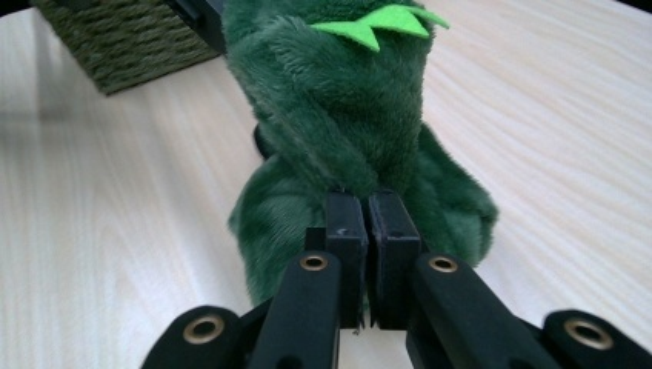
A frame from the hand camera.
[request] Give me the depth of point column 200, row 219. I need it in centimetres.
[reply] 22.8cm
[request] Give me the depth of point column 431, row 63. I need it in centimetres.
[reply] 31.3cm
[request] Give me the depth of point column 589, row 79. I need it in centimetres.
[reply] 28.8cm
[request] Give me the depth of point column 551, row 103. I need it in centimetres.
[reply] 27.3cm
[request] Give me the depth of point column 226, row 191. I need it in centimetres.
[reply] 24.0cm
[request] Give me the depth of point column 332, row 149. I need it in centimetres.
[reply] 9.3cm
